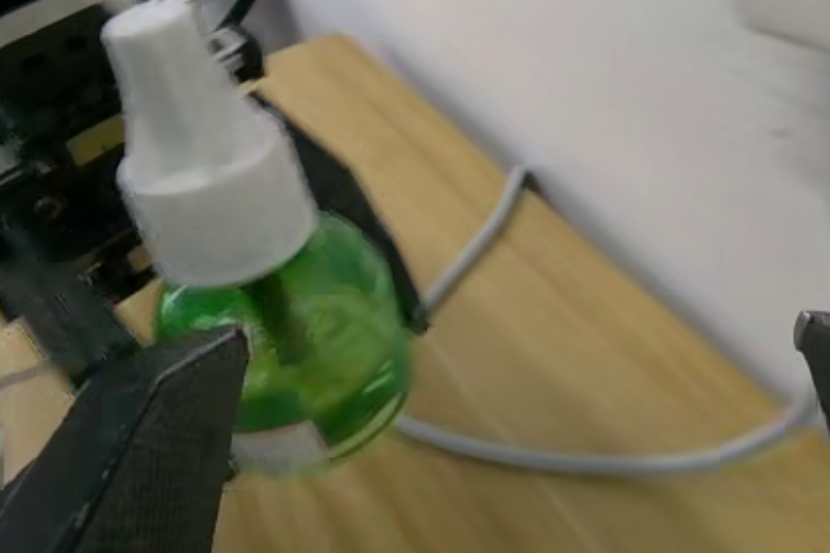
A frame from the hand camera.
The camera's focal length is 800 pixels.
**Question:** To tow the bottle @ (x=241, y=242) closer to the centre of the photo, which side of it should the rope be tied to, right or left?
a. left
b. right
**Answer:** b

**Question:** Gust hitting the bottle @ (x=241, y=242) on its centre-facing side: would it move left or right in the photo?
a. left
b. right
**Answer:** a

